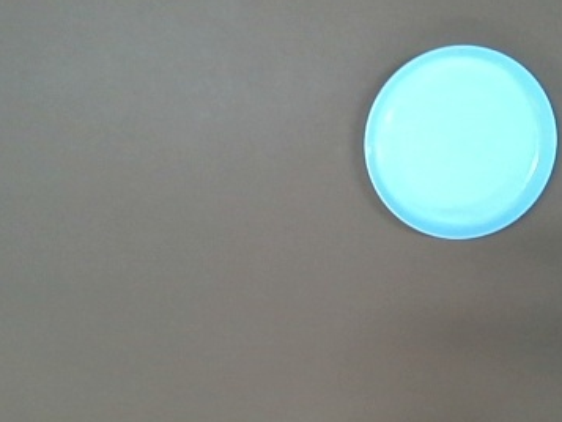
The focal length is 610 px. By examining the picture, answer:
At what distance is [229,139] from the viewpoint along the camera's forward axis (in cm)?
64.7

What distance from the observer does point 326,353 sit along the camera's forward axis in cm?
65.3

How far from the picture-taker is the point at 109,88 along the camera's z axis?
66.4 centimetres

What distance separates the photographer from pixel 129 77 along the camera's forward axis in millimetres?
658

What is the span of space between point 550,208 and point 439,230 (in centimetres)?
11.5

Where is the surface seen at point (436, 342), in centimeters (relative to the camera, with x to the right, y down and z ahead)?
(16.6, 14.0, 62.9)

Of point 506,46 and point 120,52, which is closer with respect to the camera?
point 506,46

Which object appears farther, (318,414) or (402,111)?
(318,414)

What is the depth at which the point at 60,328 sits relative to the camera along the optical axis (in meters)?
0.705

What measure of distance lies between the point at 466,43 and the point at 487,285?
0.244 m

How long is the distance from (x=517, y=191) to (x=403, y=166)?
11.6 centimetres

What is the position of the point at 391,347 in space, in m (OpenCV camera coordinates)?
(0.118, 0.146, 0.639)

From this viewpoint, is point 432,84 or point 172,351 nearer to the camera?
point 432,84

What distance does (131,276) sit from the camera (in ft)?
2.240

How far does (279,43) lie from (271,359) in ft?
1.086

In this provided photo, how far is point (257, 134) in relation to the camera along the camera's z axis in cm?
64.1

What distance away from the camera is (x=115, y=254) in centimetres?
68.3

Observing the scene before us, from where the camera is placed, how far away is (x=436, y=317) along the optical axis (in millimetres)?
626

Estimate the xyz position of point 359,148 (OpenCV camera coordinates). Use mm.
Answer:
(81, -63, 623)

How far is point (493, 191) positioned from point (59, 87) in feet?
1.505

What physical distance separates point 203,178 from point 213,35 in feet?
0.470
